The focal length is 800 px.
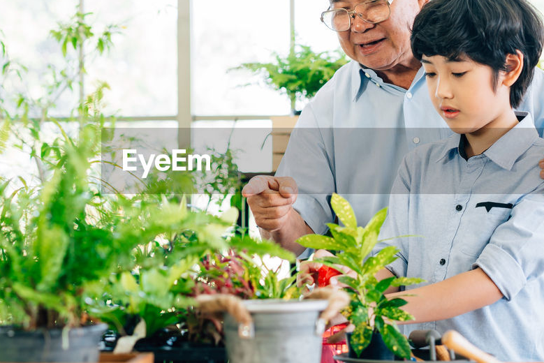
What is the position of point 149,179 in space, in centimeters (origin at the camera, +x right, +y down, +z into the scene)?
(-43, -1, 281)

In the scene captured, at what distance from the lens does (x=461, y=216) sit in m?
1.71

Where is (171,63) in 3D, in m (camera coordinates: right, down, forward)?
(-0.46, -0.53, 3.62)

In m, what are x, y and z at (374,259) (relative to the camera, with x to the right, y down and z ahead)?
(0.15, 0.11, 1.19)

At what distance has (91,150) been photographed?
989 millimetres

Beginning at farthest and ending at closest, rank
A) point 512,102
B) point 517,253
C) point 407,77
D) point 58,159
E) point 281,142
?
point 281,142
point 407,77
point 512,102
point 517,253
point 58,159

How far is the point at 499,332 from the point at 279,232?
637 mm

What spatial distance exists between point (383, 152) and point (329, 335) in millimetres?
1006

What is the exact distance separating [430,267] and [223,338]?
717 millimetres

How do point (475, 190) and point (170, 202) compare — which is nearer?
point (170, 202)

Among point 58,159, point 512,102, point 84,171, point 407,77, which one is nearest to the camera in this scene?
point 84,171

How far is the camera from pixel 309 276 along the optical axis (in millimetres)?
1236

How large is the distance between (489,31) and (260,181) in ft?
1.95

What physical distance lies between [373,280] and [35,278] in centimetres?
50

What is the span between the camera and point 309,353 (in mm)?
990

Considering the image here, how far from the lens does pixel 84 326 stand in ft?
3.03

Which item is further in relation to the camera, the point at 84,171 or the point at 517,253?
the point at 517,253

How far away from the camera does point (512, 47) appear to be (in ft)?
5.70

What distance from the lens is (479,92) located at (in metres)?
1.69

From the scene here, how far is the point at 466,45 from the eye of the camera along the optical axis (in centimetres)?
169

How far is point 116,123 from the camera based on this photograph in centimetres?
349

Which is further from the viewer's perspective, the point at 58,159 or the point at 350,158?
the point at 350,158

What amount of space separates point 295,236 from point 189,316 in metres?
1.05
